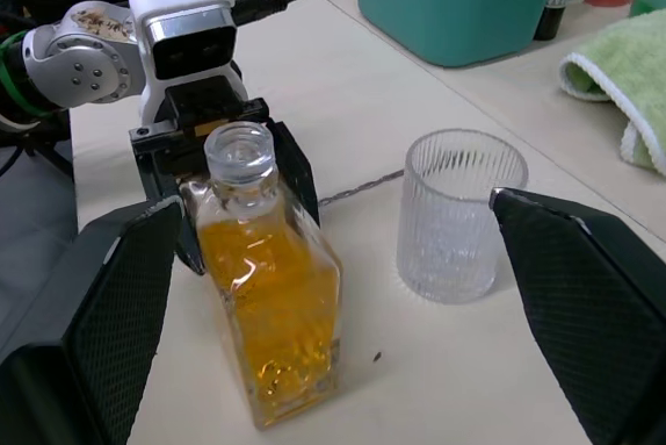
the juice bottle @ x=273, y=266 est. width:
5.0 cm.
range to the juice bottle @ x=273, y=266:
18.3 cm.
